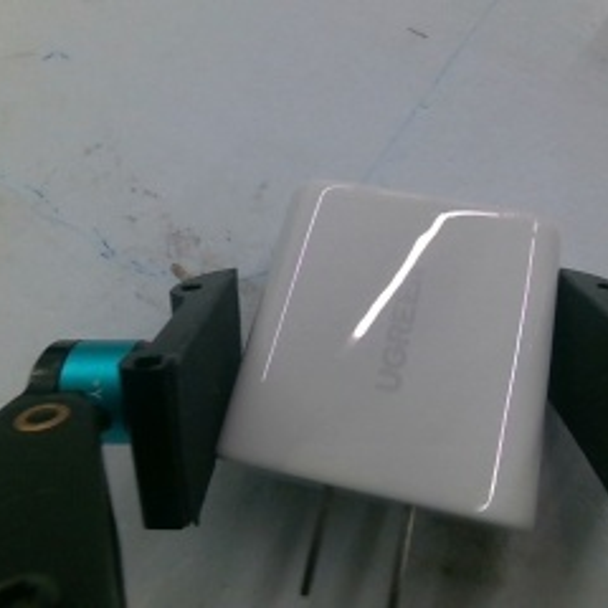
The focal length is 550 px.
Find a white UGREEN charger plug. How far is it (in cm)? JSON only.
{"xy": [386, 409], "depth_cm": 7.4}
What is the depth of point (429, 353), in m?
0.075
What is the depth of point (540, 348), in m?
0.076
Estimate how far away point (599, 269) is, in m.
0.115
